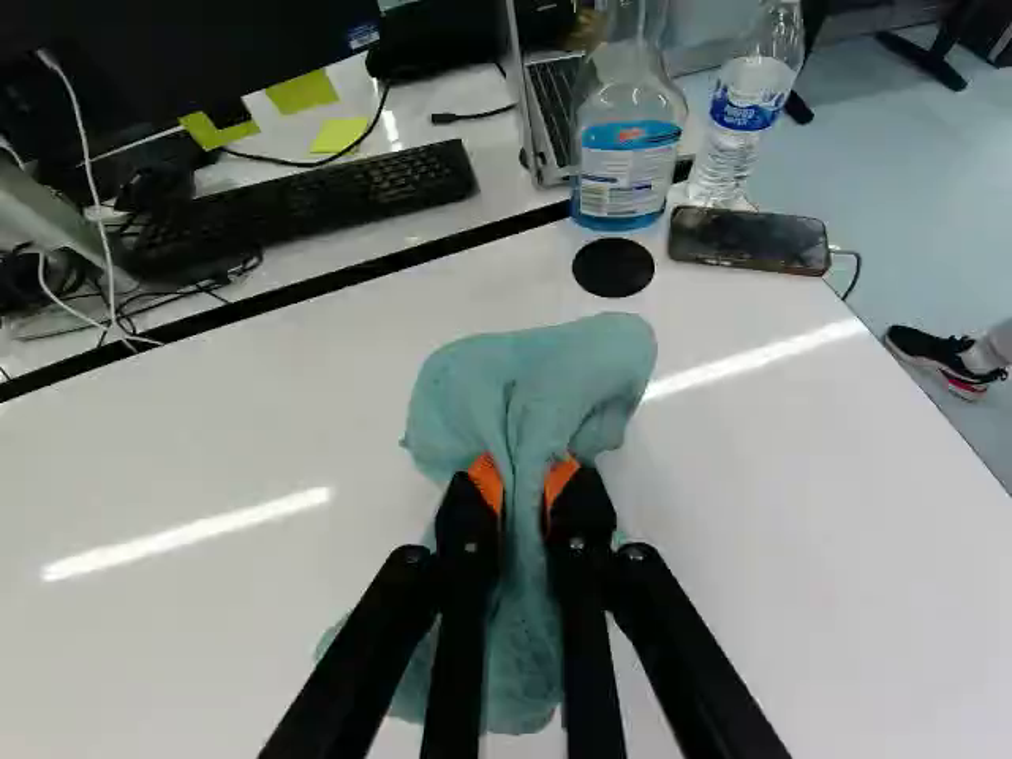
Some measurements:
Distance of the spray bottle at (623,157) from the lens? Approximately 367 mm.
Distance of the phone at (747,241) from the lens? Approximately 409 mm.
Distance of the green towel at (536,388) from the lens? Approximately 150 mm.
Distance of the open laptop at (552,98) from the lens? Approximately 547 mm.
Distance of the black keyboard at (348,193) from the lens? Approximately 479 mm.
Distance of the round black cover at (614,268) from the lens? Approximately 423 mm.
